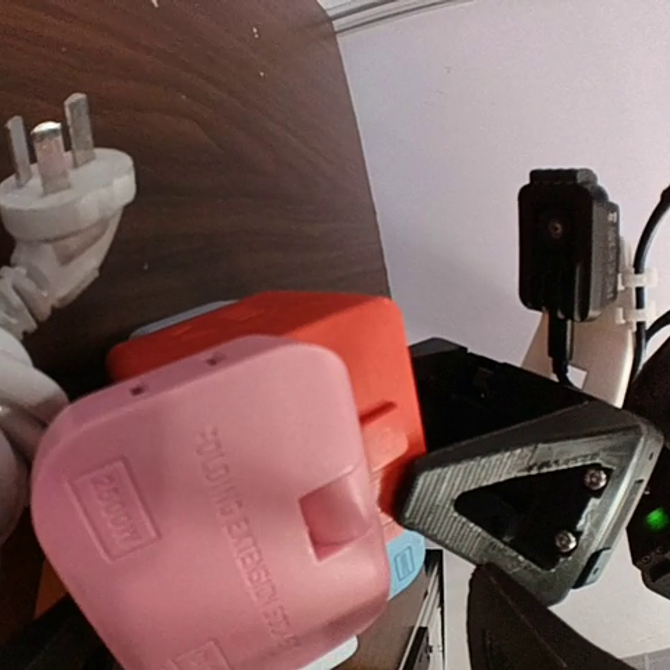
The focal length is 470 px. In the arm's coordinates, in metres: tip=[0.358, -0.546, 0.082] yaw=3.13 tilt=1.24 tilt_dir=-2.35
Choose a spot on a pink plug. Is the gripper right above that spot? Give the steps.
Pink plug: at (200, 517)
Where the gripper would land: (86, 556)
Gap right in the picture ≈ -0.042 m, after correcting for the viewing angle (in raw pixels, the point is right of the landing spot)
Gap up in the picture ≈ 0.018 m
Picture right, in the arm's axes = (cos(yaw), sin(yaw)) = (cos(3.13), sin(3.13)) = (-1.000, 0.012)
Picture up, in the arm's axes = (-sin(yaw), cos(yaw)) = (-0.012, -1.000)
Move = gap right · picture right + gap up · picture up = -0.042 · (-1.000, 0.012) + 0.018 · (-0.012, -1.000) = (0.042, -0.019) m
Target = tip + move = (0.358, -0.546) + (0.042, -0.019) = (0.400, -0.565) m
Distance to move = √(0.042² + (-0.019)²) = 0.046 m
Lined up (within 0.02 m)? 0.046 ≥ 0.02, so no
